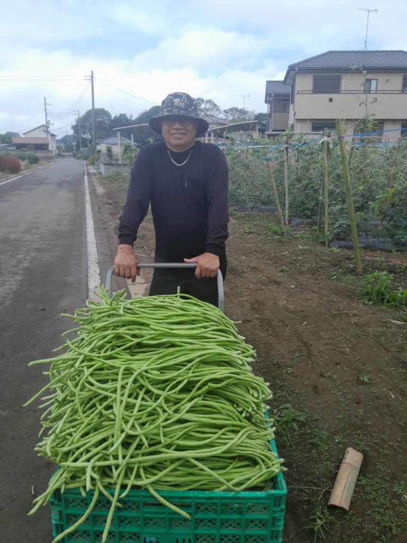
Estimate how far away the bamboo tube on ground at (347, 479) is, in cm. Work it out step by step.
Edges: (354, 448), (337, 507)
Actual size ≈ 35.3 cm
Size in pixels = √((354 - 337)² + (507 - 448)²) = 61 px
Focal length ≈ 440 px
Distance = focal length × actual size / size in pixels = 440 × 35.3 / 61 = 254.6 cm
